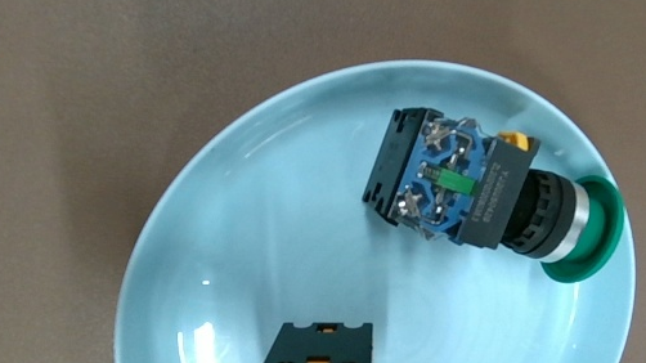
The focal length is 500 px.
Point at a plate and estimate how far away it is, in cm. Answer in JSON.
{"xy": [498, 355], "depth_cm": 20.5}
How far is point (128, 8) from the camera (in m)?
0.14
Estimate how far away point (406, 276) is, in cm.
18.3
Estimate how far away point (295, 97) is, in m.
0.14
